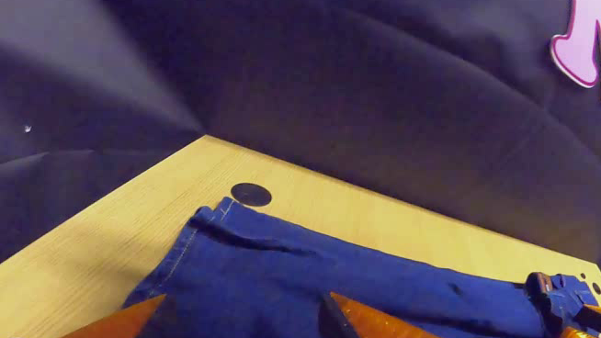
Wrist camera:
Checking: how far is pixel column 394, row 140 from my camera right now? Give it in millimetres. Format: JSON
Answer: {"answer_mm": 387}
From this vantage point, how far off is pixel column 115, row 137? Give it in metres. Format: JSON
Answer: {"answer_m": 0.394}
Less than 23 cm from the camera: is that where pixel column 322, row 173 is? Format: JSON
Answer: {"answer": false}
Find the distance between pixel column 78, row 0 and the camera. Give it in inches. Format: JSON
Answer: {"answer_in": 10.1}
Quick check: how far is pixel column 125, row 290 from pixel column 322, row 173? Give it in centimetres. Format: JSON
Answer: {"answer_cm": 34.9}
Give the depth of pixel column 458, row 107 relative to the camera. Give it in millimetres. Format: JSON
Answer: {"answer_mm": 326}
